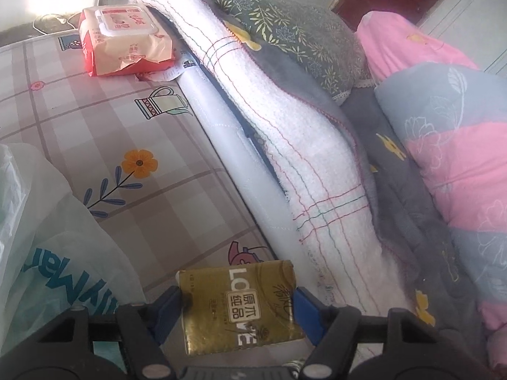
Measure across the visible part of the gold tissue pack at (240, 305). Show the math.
Physical span ≈ 4.7 cm
Edge pixels: (236, 265), (245, 348)
Span in the image = √((245 − 236)² + (348 − 265)²) = 83 px
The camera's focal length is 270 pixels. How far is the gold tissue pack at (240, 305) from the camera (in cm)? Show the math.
Depth = focal length × physical span ÷ span in the image = 270 × 4.7 ÷ 83 = 15.3 cm
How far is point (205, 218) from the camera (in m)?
0.26
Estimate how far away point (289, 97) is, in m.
0.28
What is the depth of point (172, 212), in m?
0.25
